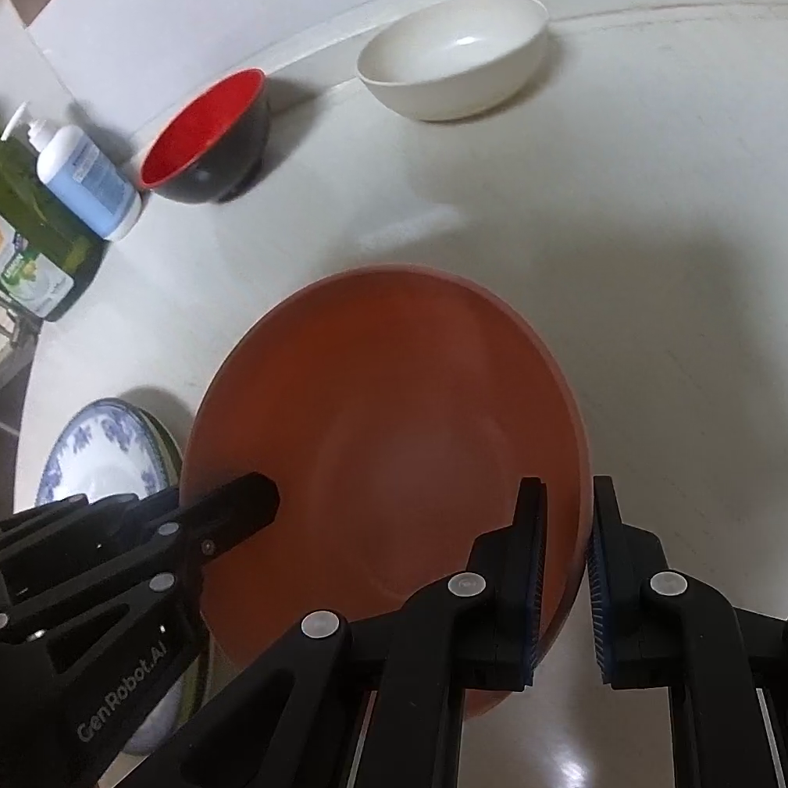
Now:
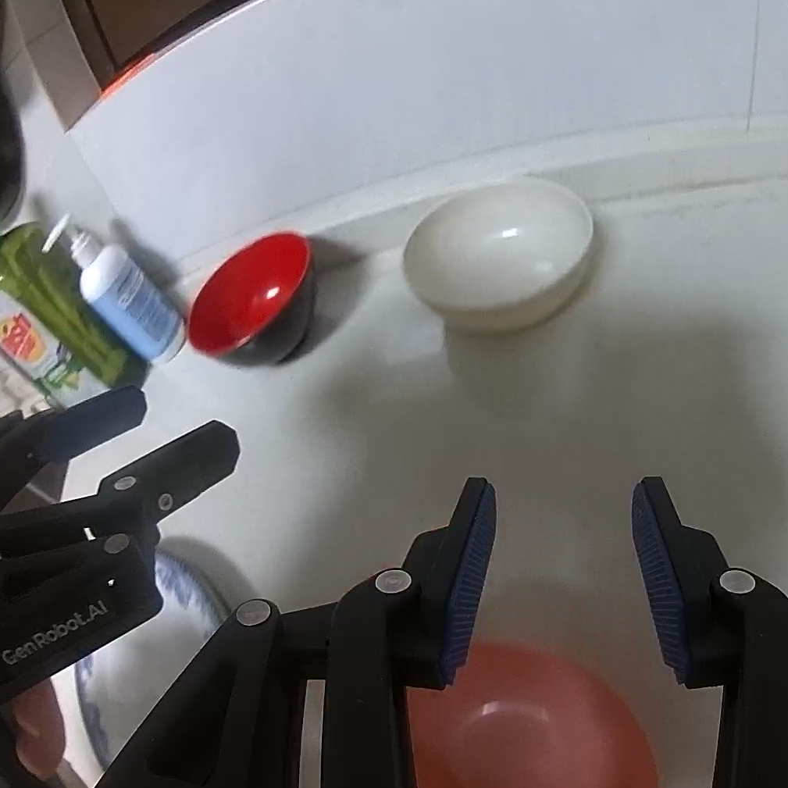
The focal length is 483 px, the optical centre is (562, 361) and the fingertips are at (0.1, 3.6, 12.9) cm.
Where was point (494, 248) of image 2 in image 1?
[450, 54]
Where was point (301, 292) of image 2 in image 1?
[252, 119]
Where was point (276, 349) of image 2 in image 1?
[229, 178]
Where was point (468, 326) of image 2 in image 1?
[425, 117]
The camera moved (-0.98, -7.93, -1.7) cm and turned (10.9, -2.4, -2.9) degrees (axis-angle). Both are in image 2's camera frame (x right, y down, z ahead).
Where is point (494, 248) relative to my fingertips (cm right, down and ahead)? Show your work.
Same point in image 1: (450, 54)
Lens distortion: too large to triangulate
Estimated depth ≈ 35.6 cm
Right of the camera ≈ -5.1 cm
Down from the camera ≈ -8.6 cm
From the fingertips = (right, down, depth) - fingertips = (-5.1, -8.6, 35.6) - (0.1, 3.6, 12.9) = (-5.2, -12.2, 22.7) cm
If I closed now, would that point be between the fingertips? no
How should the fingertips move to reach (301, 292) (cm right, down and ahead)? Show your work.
Same point in image 1: (252, 119)
Lens distortion: too large to triangulate
Estimated depth ≈ 28.7 cm
Right of the camera ≈ -17.5 cm
Down from the camera ≈ -4.6 cm
From the fingertips = (right, down, depth) - fingertips = (-17.5, -4.6, 28.7) - (0.1, 3.6, 12.9) = (-17.6, -8.2, 15.8) cm
If I closed now, would that point be between the fingertips? no
